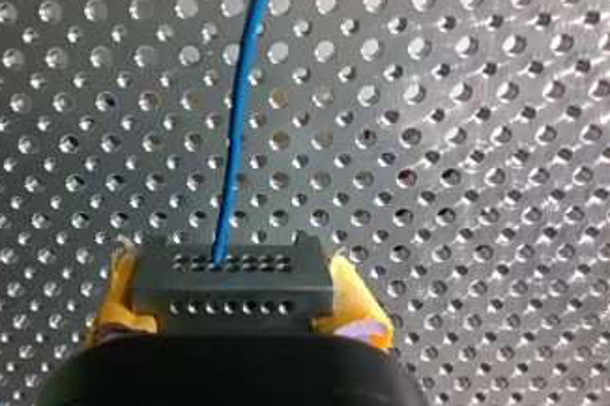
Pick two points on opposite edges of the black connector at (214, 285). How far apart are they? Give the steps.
True size ≈ 4.4 cm
Edge pixels: (131, 285), (332, 285)
Size in pixels = 332 - 131 = 201 px
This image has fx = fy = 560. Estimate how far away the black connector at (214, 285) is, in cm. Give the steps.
Distance = focal length · true size / size in pixels = 560 · 4.4 / 201 = 12.3 cm
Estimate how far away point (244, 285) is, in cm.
12.4
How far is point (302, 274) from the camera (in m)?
0.127
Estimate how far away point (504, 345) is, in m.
0.300
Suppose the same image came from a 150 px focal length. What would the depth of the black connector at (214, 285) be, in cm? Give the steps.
Distance = focal length · true size / size in pixels = 150 · 4.4 / 201 = 3.3 cm
